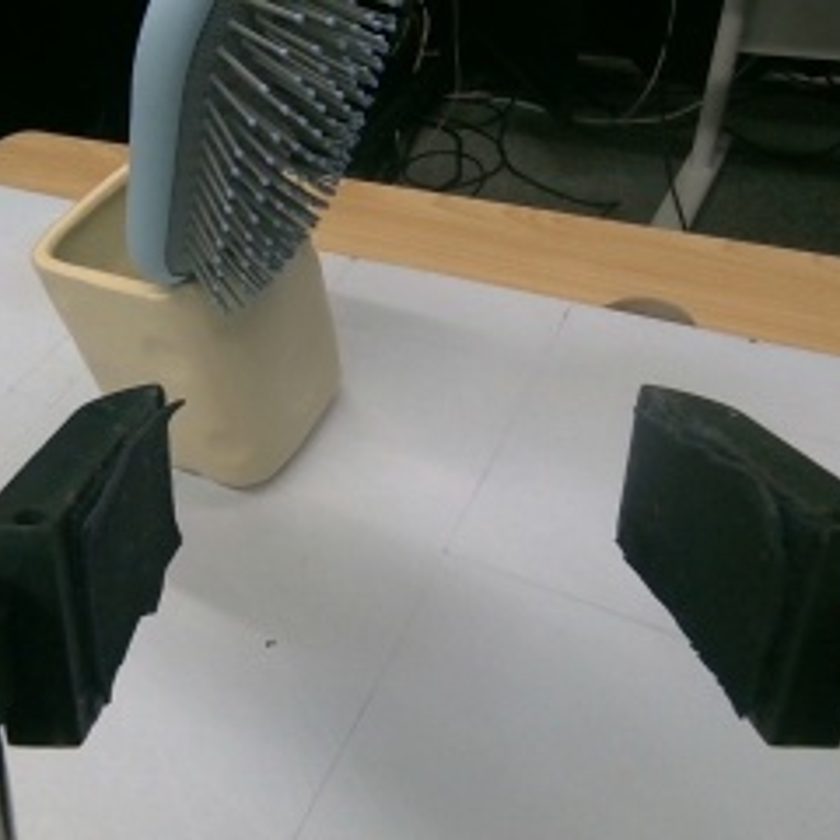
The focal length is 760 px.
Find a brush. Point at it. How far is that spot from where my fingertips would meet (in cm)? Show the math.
Where the fingertips would meet: pixel (398, 464), depth: about 11.2 cm
Brush: pixel (253, 68), depth: about 17.2 cm
Ahead = object depth - fingertip depth = 17.2 - 11.2 = 6.0 cm
Right of the fingertips: about -2.8 cm
Down from the fingertips: about -8.6 cm
Distance = sqrt(ahead^2 + right^2 + down^2) = sqrt(6.0^2 + (-2.8)^2 + (-8.6)^2) = 10.9 cm
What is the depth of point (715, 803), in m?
0.21
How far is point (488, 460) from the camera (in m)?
0.31
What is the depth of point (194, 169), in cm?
18.8
